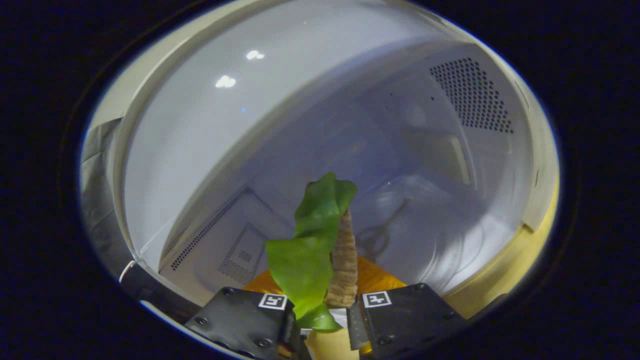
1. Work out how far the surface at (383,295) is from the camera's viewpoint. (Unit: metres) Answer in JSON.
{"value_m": 0.063}
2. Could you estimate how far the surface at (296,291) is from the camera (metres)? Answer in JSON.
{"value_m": 0.056}
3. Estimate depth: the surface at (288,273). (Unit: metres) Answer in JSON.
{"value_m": 0.059}
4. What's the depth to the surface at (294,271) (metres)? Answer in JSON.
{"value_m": 0.060}
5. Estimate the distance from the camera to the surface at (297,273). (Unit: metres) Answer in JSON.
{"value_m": 0.060}
